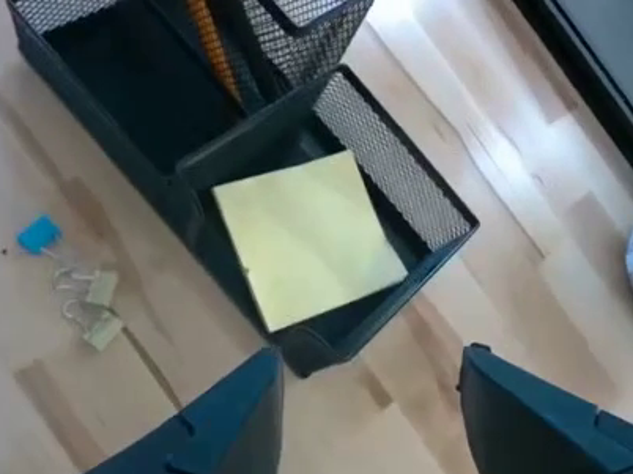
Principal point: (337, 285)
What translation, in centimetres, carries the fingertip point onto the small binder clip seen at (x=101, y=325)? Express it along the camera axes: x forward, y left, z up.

(11.3, 11.2, 0.0)

